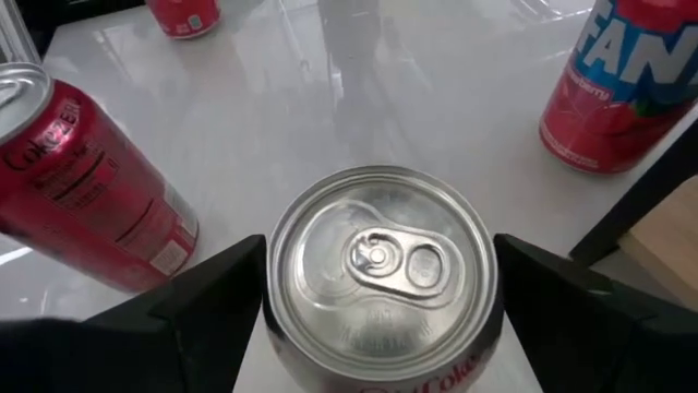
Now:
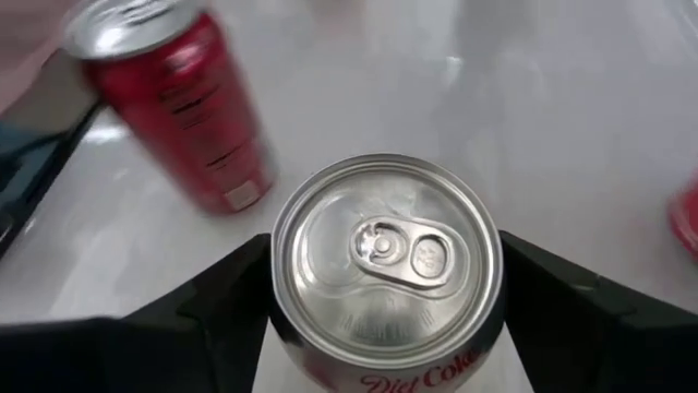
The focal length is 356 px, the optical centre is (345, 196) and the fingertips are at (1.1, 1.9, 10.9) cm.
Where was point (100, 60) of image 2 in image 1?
out of view
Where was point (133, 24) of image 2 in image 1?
out of view
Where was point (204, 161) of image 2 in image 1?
[112, 237]
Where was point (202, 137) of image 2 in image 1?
[100, 213]
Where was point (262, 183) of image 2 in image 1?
[186, 239]
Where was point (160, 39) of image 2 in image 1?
[19, 124]
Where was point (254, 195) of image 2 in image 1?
[183, 254]
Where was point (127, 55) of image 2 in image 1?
out of view
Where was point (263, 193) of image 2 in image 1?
[191, 249]
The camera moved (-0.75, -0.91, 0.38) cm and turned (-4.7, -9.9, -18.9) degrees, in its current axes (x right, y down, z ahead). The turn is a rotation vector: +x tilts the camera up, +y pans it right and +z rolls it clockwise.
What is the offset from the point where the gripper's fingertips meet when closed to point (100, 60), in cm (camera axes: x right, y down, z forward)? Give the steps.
Match in image 1: out of view, so can't triangulate
Depth ≈ 13.1 cm
Right of the camera = (x - centre x) · depth / focal length = (100 - 345) · 13.1 / 356 = -9.0 cm
Down from the camera = (y - centre y) · depth / focal length = (60 - 196) · 13.1 / 356 = -5.0 cm
Offset = (right, down, depth) - fingertips = (-9.0, -5.0, 13.1) - (1.1, 1.9, 10.9) = (-10.1, -6.9, 2.2) cm
Is that point where the fingertips would close? no
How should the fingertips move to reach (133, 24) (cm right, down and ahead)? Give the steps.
Match in image 1: out of view, so can't triangulate
Depth ≈ 13.6 cm
Right of the camera = (x - centre x) · depth / focal length = (133 - 345) · 13.6 / 356 = -8.1 cm
Down from the camera = (y - centre y) · depth / focal length = (24 - 196) · 13.6 / 356 = -6.6 cm
Offset = (right, down, depth) - fingertips = (-8.1, -6.6, 13.6) - (1.1, 1.9, 10.9) = (-9.2, -8.5, 2.7) cm
Is that point where the fingertips would close? no
